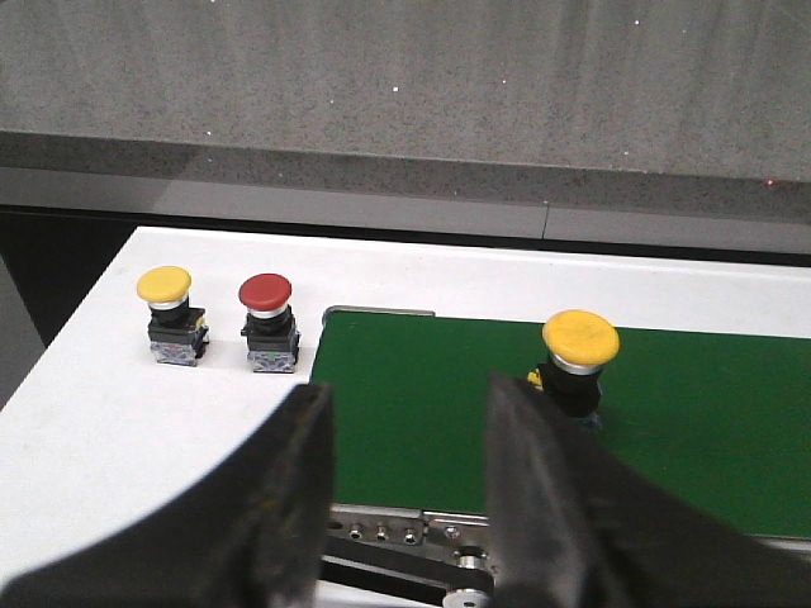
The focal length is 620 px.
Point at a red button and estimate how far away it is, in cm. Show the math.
Pixel: (266, 291)
Opposite edges: (240, 292), (290, 292)
Apparent span = 290 - 240 = 50 px
Actual span ≈ 3.7 cm
Depth = focal length × actual span / apparent span = 620 × 3.7 / 50 = 45.9 cm
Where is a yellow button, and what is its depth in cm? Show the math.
Pixel: (578, 336)
Opposite edges: (548, 321), (614, 354)
Apparent span = √((614 - 548)² + (354 - 321)²) = 74 px
Actual span ≈ 3.9 cm
Depth = focal length × actual span / apparent span = 620 × 3.9 / 74 = 32.7 cm
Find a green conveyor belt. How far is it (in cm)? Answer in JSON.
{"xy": [705, 411], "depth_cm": 38.2}
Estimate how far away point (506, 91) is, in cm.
67.0
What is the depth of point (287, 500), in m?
0.080
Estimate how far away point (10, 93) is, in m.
0.670
